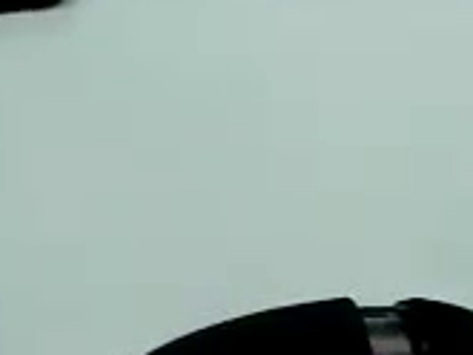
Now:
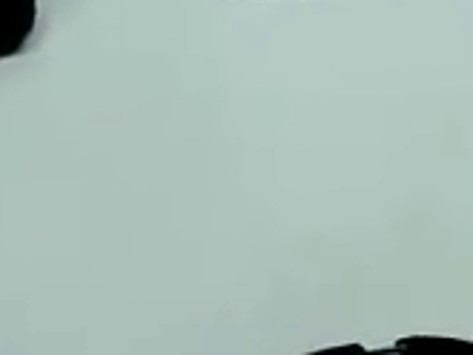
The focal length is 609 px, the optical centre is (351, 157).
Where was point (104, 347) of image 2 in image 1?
[104, 300]
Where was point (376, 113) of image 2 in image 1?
[416, 89]
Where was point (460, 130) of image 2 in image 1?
out of view
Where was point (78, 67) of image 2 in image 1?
[117, 24]
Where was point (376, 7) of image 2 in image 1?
out of view
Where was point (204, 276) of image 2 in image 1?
[218, 237]
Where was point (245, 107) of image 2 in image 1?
[281, 74]
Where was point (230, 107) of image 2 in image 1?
[266, 72]
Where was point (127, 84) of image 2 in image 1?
[164, 44]
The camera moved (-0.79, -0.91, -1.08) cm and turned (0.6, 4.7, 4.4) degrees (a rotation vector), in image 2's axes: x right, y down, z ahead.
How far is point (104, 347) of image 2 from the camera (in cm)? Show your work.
Match in image 1: (104, 300)
Lens distortion: too large to triangulate
Estimated depth ≈ 18.9 cm
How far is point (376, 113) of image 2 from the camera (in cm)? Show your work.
Match in image 1: (416, 89)
Lens distortion: small
With the camera's turn undone = (416, 89) rotated by (-0.6, -4.7, -4.4) degrees = (361, 93)
Parallax in y = 93 - 113 = -20 px
Pixels from centre = 93 - 157 = -64 px
Depth = (focal length × move down - pixels from centre × move ahead) / parallax = (609 × (-0.91) - (-64) × (-1.08)) / (-20) = (-554.19 - 69.12) / (-20) = -623.31 / (-20) = 31.2 cm
